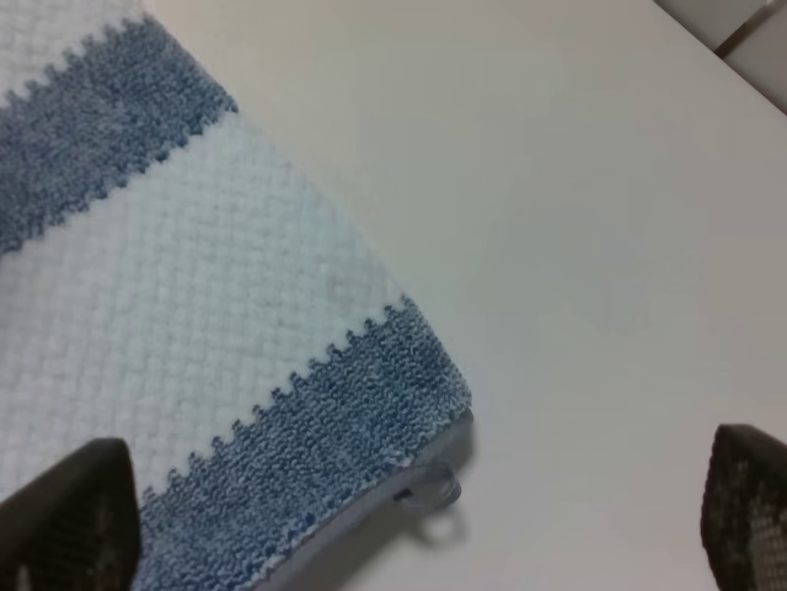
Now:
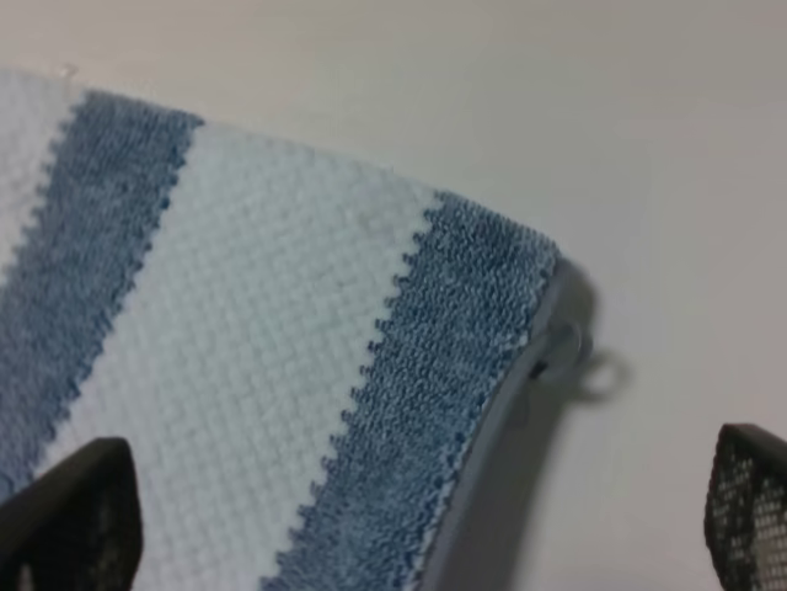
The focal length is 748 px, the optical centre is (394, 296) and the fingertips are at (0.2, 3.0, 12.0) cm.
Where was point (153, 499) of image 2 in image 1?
out of view
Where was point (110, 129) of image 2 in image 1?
[149, 61]
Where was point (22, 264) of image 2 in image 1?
out of view
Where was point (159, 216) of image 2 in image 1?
[150, 164]
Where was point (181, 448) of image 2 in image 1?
[42, 385]
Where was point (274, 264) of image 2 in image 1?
[232, 270]
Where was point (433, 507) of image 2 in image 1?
[254, 571]
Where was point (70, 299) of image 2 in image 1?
[17, 184]
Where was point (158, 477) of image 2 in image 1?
[2, 398]
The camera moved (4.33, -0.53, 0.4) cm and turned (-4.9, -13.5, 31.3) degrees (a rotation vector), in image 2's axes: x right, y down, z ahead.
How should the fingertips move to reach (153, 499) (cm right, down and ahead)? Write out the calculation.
Match in image 1: out of view, so can't triangulate
Estimated depth ≈ 26.2 cm
Right of the camera ≈ -8.3 cm
Down from the camera ≈ 7.0 cm
Offset = (right, down, depth) - fingertips = (-8.3, 7.0, 26.2) - (0.2, 3.0, 12.0) = (-8.5, 4.0, 14.2) cm
If I closed now, would that point be between the fingertips? no
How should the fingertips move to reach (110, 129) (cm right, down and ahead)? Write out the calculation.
Match in image 1: (149, 61)
Lens distortion: small
With the camera's turn undone = (149, 61) rotated by (4.9, 13.5, -31.3) degrees = (224, 120)
Parallax in x = 224 - 110 = 114 px
Pixels from centre = 224 - 394 = -170 px
Depth = (focal length × move right - pixels from centre × move ahead) / parallax = (748 × 4.33 - (-170) × 0.4) / 114 = (3238.84 - (-68)) / 114 = 3306.84 / 114 = 29.0 cm
Right of the camera = (x - centre x) × depth / focal length = (110 - 394) × 29.0 / 748 = -11.0 cm
Down from the camera = (y - centre y) × depth / focal length = (129 - 296) × 29.0 / 748 = -6.5 cm
Offset = (right, down, depth) - fingertips = (-11.0, -6.5, 29.0) - (0.2, 3.0, 12.0) = (-11.2, -9.5, 17.0) cm
If I closed now, would that point be between the fingertips? no
